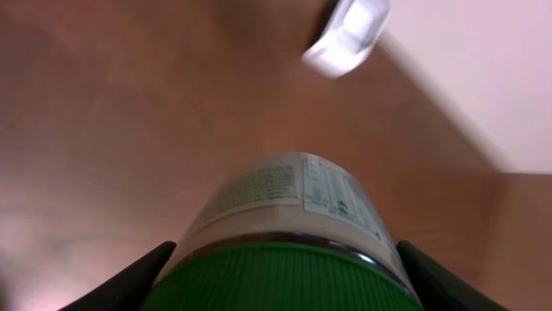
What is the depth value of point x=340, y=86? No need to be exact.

58 cm

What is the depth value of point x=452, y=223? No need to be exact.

79 cm

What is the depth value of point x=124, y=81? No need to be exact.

39 cm

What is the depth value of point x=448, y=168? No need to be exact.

77 cm

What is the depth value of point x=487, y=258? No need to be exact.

86 cm

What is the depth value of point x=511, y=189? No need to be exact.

89 cm

